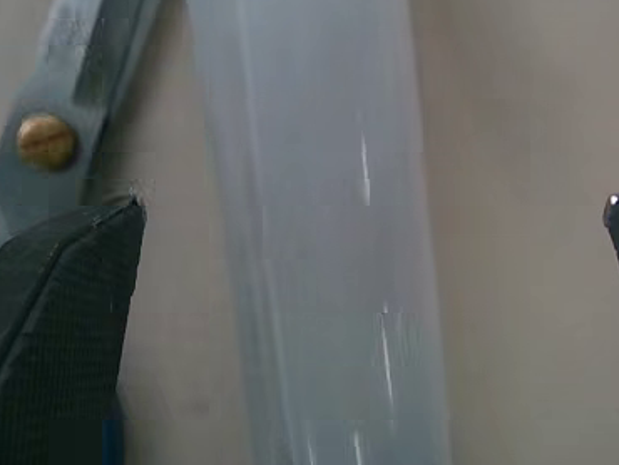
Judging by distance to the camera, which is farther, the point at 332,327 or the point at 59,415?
the point at 332,327

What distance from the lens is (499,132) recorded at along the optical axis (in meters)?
0.125

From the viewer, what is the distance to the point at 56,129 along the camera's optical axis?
11.3 centimetres

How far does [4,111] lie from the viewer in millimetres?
114

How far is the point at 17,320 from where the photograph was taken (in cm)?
6.4

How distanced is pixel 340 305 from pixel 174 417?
0.041m

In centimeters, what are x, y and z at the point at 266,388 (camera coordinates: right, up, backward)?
(-0.7, -2.7, -11.6)

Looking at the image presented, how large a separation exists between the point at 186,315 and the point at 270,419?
0.077 ft

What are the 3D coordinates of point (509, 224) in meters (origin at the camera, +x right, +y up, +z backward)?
(0.037, 0.001, -0.122)

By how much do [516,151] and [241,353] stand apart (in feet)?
0.208

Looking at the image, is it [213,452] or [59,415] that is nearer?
[59,415]

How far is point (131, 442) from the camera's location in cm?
12.6

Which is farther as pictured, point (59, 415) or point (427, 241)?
point (427, 241)

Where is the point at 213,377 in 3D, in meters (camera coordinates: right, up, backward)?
(-0.017, -0.026, -0.124)

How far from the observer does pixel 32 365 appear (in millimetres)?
64

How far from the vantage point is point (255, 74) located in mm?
107

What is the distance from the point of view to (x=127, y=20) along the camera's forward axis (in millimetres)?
114

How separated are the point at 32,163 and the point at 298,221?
4.7 cm

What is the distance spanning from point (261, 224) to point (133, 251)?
0.024 m

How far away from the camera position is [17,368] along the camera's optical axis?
0.203 ft

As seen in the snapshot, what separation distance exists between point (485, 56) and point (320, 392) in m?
0.068
